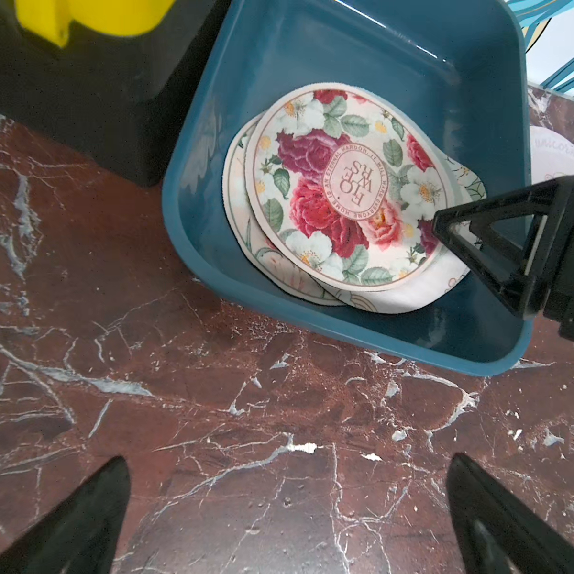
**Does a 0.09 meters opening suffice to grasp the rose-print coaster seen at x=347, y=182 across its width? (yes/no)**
no

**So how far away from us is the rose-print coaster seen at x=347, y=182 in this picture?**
approx. 0.263 meters

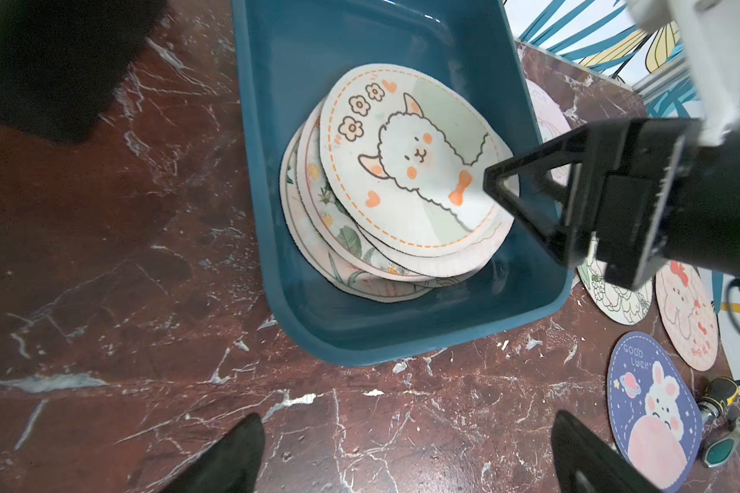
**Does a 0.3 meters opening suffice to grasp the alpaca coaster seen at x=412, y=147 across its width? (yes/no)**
yes

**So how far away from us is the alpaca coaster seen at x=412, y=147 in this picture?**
approx. 0.263 meters

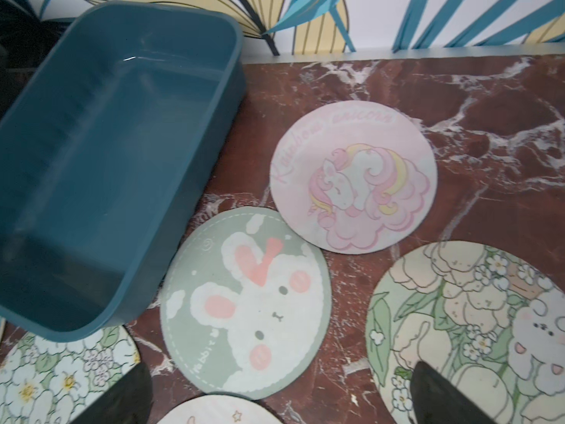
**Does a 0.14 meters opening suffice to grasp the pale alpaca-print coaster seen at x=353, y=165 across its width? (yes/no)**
no

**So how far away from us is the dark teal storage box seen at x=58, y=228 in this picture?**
approx. 0.320 meters

